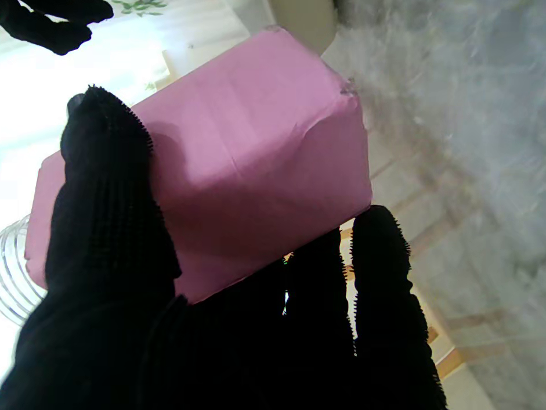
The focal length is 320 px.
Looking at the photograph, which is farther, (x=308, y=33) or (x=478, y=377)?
(x=478, y=377)

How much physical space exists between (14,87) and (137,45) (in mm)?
283

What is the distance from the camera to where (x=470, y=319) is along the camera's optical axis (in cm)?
26.4

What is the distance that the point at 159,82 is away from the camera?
631 millimetres

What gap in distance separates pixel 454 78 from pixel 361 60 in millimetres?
84

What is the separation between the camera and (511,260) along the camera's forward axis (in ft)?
0.524

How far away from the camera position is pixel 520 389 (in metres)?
0.238

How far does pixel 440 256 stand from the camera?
253 mm

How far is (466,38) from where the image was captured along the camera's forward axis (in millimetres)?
112

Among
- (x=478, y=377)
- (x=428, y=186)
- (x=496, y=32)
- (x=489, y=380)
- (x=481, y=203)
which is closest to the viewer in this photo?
(x=496, y=32)

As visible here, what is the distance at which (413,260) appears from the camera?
0.338 meters

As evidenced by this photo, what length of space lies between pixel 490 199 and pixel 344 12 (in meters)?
0.129

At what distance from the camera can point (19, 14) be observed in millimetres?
211

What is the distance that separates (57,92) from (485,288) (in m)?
0.785

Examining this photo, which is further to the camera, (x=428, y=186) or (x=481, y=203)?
(x=428, y=186)

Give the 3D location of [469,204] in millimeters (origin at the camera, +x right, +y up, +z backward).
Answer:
(100, 0, -169)

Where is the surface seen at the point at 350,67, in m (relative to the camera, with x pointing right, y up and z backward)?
(0.053, 0.095, -0.225)

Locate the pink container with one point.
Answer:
(230,157)
